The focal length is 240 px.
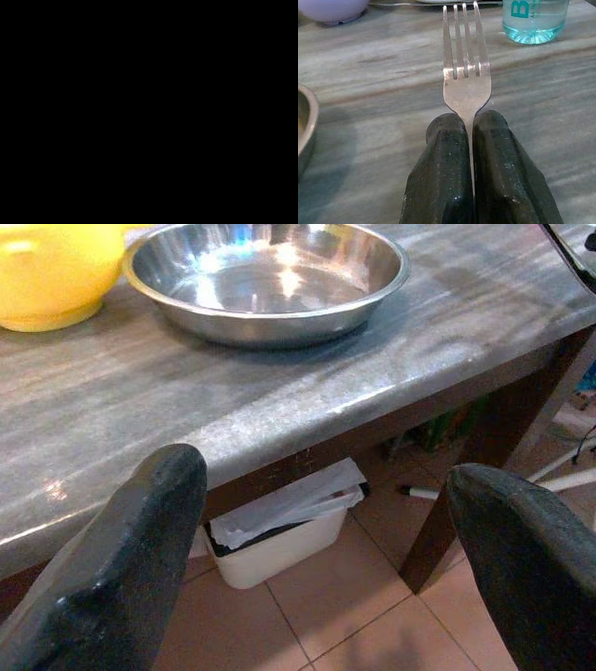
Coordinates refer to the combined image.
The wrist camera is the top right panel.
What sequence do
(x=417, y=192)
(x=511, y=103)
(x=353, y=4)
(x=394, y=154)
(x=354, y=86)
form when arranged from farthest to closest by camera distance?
(x=353, y=4) > (x=354, y=86) > (x=511, y=103) > (x=394, y=154) > (x=417, y=192)

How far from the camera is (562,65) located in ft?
0.702

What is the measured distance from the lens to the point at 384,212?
12.9 centimetres

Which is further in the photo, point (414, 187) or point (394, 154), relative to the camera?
point (394, 154)

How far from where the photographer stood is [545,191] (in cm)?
6.2

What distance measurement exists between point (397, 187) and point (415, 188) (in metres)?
0.083

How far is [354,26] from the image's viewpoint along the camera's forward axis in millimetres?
372

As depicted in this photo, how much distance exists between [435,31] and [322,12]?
0.185 metres

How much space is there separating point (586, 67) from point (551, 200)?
0.606 ft

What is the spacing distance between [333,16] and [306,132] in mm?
294

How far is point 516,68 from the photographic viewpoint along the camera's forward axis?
0.221 meters

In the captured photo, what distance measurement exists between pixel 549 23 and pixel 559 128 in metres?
0.127

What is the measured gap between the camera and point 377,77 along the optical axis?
0.241m

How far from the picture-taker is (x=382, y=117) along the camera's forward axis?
0.626 ft

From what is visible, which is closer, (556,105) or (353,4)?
(556,105)

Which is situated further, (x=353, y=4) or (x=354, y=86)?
(x=353, y=4)

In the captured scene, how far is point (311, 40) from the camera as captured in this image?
349 mm

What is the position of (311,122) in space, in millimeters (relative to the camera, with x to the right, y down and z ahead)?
(-85, 6, 153)

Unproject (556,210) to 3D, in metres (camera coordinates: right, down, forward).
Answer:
(0.028, 0.025, 0.060)

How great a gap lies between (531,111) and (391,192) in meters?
0.110

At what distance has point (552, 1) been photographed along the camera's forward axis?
0.219m

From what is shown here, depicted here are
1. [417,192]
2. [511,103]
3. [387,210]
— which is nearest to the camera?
[417,192]

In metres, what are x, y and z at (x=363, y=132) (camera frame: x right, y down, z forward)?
(-0.061, 0.015, 0.180)
